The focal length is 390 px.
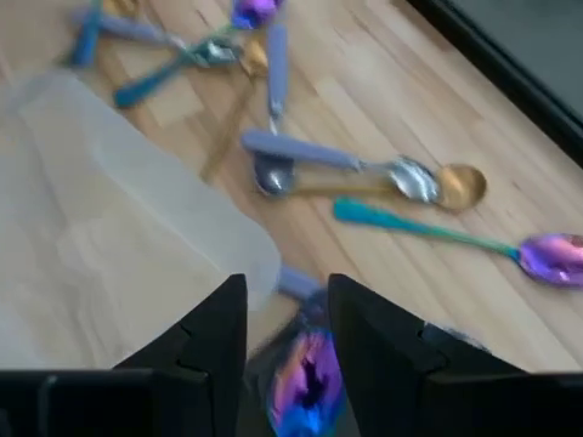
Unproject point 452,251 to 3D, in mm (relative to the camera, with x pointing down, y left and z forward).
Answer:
(25, -120, 308)

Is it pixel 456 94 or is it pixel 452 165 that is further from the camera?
pixel 456 94

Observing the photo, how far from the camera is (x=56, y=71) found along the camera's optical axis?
12.74 inches

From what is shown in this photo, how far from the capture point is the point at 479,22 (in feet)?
1.40

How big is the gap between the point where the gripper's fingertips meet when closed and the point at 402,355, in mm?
45

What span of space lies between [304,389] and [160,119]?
0.23 meters

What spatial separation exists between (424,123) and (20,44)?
36.6cm

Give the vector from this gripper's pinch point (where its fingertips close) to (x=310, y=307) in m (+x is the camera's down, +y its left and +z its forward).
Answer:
(0.041, -0.012, 0.157)

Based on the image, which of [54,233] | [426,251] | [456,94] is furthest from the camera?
[456,94]

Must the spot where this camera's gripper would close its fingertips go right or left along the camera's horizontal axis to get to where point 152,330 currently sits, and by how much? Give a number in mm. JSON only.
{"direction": "left", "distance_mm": 89}

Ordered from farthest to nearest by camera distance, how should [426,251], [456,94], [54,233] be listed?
1. [456,94]
2. [426,251]
3. [54,233]

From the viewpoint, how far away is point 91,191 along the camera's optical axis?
0.28 meters

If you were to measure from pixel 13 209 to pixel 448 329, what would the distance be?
1.042 ft

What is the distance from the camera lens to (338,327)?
0.10 m

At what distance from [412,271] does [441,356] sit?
23.8 centimetres

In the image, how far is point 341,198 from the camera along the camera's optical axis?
30.9 centimetres

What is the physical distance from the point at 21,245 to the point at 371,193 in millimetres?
258

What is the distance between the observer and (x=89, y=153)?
0.29 metres

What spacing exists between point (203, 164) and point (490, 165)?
0.24m

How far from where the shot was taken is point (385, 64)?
0.38m

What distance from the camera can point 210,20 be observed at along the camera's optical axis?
1.233 ft

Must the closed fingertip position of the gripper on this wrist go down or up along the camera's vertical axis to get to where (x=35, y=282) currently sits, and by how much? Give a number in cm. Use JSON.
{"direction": "down", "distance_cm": 2.3}

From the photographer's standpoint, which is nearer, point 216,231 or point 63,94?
point 216,231

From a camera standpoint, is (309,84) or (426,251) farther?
(309,84)

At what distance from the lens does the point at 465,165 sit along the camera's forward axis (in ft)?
1.07

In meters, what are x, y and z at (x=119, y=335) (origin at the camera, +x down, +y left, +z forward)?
(0.074, 0.109, 0.240)

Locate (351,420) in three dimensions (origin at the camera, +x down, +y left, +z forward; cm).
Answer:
(12.2, -3.6, 24.0)
